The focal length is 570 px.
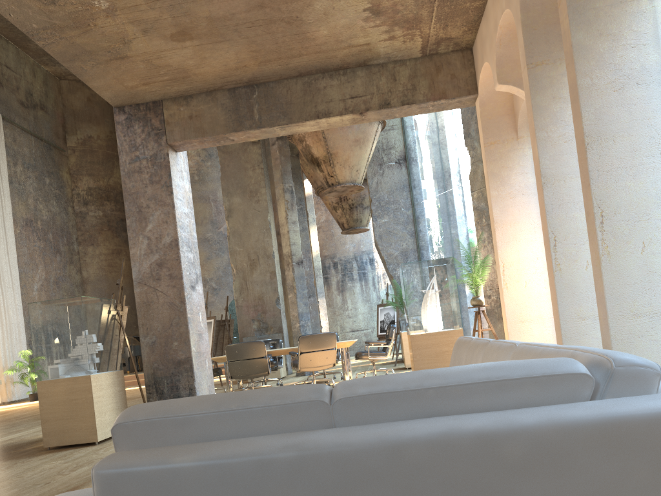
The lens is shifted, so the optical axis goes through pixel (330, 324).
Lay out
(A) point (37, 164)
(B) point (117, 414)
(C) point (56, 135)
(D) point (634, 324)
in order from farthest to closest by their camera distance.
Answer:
1. (C) point (56, 135)
2. (A) point (37, 164)
3. (B) point (117, 414)
4. (D) point (634, 324)

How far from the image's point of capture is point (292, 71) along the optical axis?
643 centimetres

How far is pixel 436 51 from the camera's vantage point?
637 centimetres

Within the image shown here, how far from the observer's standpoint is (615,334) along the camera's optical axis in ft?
11.5

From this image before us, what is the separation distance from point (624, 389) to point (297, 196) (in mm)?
13921

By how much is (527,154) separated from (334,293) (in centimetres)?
1380

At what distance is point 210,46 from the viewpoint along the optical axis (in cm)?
570

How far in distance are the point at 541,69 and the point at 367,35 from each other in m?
2.10

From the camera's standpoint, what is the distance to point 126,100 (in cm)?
665

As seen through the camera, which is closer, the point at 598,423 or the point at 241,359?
the point at 598,423

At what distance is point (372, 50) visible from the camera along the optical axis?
243 inches

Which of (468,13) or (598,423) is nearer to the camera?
(598,423)

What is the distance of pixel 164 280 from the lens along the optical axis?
22.1 feet

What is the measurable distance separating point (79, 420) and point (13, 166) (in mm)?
15239

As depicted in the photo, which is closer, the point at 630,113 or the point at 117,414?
the point at 630,113

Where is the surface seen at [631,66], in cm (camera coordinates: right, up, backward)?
(187, 160, -351)

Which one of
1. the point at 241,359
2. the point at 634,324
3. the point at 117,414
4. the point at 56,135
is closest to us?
the point at 634,324

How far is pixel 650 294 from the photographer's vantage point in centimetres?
349

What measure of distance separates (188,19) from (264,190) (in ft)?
28.0

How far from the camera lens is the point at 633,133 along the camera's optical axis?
3510 millimetres

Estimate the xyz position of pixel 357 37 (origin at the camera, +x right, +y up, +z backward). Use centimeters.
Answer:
(28, 297, -586)

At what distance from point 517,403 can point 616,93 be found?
3107mm

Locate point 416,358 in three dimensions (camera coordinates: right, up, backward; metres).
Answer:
(0.98, -0.39, -6.44)
